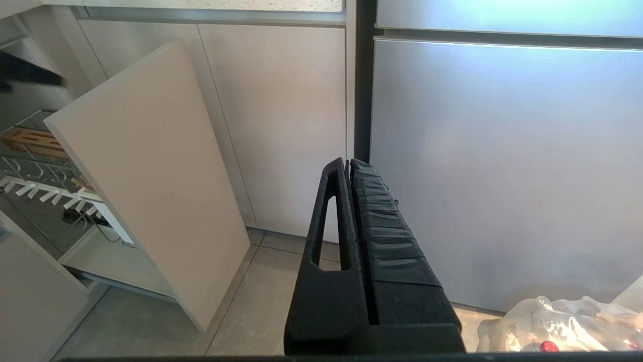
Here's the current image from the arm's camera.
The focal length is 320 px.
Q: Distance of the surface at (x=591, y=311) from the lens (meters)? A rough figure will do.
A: Depth: 0.71 meters.
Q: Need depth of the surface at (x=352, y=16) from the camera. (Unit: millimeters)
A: Maybe 562 millimeters.
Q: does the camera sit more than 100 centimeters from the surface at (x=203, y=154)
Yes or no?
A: no
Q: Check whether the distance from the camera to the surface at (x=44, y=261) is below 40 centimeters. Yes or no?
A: no
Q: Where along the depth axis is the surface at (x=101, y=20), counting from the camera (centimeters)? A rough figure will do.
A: Approximately 70 centimeters.
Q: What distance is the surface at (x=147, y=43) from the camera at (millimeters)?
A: 707 millimeters, roughly.
